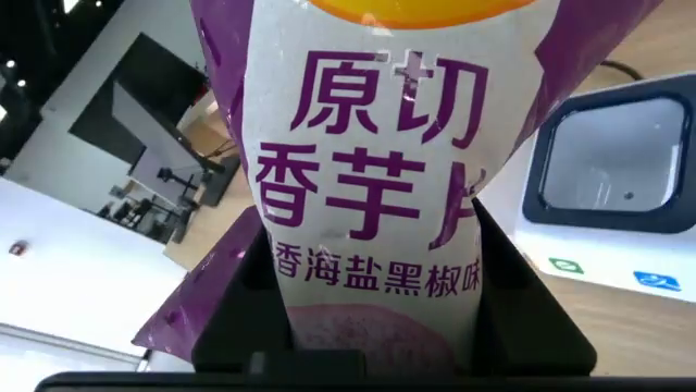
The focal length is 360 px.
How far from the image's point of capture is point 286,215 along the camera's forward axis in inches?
2.68

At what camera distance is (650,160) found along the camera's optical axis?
0.612ft

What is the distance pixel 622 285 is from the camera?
8.49 inches

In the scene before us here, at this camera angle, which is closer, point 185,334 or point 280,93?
point 280,93

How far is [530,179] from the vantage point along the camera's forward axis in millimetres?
231

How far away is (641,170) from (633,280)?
6.5 cm

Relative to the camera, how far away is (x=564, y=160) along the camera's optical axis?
8.71 inches

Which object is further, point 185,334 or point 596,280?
point 596,280

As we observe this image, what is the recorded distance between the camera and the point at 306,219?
6.7 cm

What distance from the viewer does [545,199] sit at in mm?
220

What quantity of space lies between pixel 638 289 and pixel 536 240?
0.198ft

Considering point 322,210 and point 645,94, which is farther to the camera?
point 645,94

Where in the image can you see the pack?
(370, 218)

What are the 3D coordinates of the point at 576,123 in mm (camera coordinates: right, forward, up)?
(146, 224, 46)

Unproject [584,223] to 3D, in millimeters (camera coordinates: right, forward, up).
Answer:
(133, 198, -15)

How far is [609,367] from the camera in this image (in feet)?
0.677

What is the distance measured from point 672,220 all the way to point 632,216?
0.053 feet

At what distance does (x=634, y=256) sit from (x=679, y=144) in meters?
0.061
